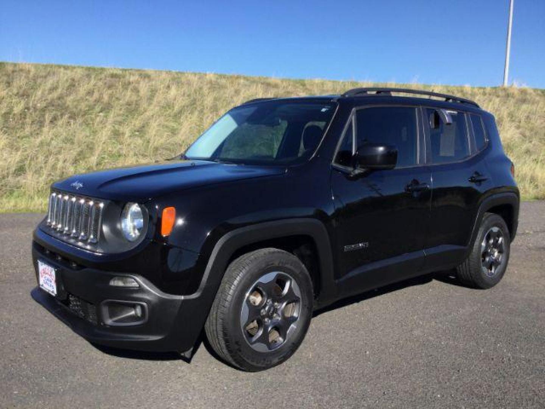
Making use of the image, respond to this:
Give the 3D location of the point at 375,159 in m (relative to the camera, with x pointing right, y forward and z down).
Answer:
(0.73, 3.62, -0.32)

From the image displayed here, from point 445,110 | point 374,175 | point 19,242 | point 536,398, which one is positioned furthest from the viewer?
point 19,242

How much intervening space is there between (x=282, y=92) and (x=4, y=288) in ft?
68.1

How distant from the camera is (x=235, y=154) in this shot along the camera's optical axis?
13.8 ft

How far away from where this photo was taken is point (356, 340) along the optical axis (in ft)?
12.7

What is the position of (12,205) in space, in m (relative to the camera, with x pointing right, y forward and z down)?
(-4.83, 9.45, 0.02)

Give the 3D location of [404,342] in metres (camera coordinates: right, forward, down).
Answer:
(1.00, 3.87, 1.05)

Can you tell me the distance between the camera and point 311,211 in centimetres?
343

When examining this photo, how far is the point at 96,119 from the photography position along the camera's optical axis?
1808 cm

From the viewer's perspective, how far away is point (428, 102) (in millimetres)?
4691

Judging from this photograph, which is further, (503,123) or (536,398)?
(503,123)

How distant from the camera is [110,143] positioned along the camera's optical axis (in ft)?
53.1

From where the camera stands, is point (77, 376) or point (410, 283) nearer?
point (77, 376)

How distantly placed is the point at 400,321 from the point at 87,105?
707 inches

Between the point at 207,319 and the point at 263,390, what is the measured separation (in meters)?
0.55

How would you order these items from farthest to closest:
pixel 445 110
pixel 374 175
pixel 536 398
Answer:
pixel 445 110
pixel 374 175
pixel 536 398

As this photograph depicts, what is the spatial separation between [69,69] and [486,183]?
2245cm

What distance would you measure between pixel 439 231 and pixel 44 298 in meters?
3.21

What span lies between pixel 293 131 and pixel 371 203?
0.86 m

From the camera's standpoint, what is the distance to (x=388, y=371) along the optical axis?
337 centimetres

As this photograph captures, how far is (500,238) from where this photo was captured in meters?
5.38

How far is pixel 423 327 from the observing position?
417 centimetres
